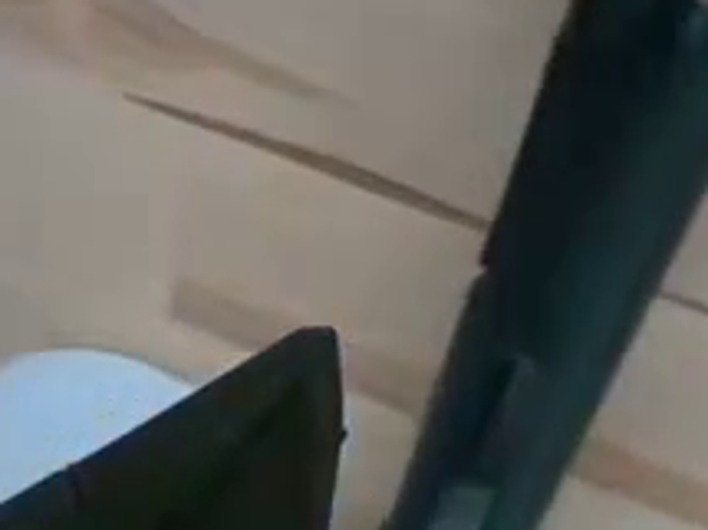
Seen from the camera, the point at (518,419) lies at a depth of 0.146 m.
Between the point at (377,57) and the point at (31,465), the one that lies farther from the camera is the point at (31,465).
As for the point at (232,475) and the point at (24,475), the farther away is the point at (24,475).
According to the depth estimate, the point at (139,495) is 0.074 m from the camera.
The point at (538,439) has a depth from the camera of 0.148 m.
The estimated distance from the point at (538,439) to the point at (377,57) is 0.072 m.
